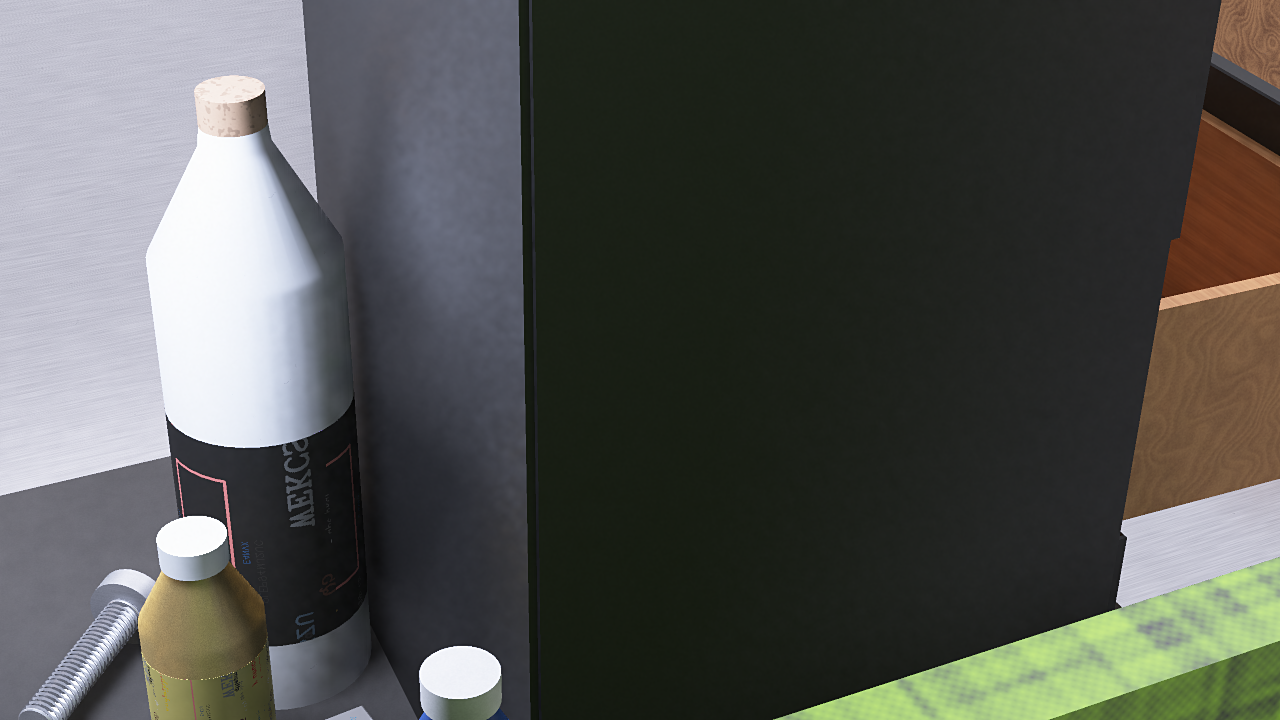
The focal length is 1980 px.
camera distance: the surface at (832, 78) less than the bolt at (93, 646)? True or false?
true
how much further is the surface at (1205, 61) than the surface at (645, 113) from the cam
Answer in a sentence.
The gap is 10.1 cm.
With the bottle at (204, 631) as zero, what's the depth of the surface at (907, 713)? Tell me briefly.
Approximately -51.5 cm.
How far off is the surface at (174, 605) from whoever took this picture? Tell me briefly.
Roughly 85.8 cm from the viewpoint.
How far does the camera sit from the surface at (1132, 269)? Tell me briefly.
About 78.8 cm.
